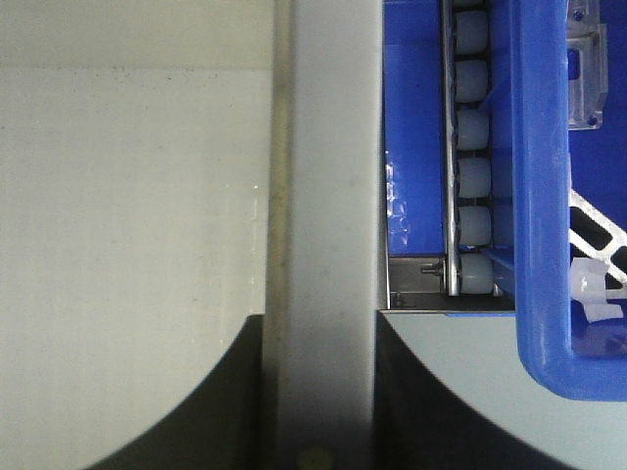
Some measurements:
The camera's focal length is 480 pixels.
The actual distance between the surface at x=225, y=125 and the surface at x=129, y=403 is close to 0.178 m.
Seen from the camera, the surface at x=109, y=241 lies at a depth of 0.298 m.
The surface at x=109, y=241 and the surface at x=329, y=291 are 0.257 m apart.
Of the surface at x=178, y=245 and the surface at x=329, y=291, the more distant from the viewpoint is the surface at x=178, y=245.
